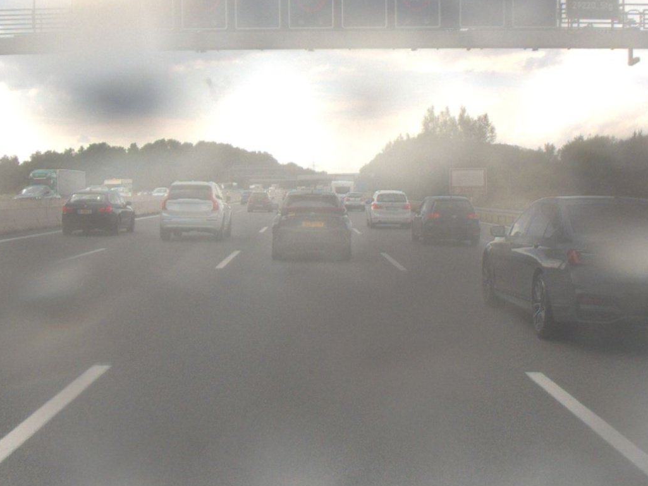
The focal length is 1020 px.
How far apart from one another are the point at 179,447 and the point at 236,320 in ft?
20.9

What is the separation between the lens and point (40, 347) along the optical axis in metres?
10.2

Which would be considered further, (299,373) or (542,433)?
(299,373)

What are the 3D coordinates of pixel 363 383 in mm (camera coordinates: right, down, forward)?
(327, 1093, 8450)

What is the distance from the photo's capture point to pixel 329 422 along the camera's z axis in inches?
276

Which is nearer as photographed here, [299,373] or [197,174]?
[299,373]

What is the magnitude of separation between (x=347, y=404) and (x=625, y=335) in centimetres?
311

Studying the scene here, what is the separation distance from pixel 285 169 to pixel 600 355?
1275 cm

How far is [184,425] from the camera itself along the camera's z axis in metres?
6.90

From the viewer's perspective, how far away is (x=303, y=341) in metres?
10.8

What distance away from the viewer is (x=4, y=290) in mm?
15863

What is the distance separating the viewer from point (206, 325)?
40.0ft

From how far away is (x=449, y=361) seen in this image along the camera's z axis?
9.63 metres

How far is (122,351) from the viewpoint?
1016 cm

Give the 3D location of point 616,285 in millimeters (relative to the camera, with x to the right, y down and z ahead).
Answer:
(2678, 373, 9376)

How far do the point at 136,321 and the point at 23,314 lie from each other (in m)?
1.42

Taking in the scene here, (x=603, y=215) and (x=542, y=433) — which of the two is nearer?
(x=542, y=433)

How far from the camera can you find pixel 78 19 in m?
32.9

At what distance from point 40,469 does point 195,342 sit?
4.59 meters

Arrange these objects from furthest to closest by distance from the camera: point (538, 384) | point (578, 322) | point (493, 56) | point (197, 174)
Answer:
point (493, 56) > point (197, 174) > point (578, 322) > point (538, 384)

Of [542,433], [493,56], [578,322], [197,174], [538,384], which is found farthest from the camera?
[493,56]

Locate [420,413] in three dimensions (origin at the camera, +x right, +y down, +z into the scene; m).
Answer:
(0.69, 1.15, 7.34)

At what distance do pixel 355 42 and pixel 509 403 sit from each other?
26.6 meters
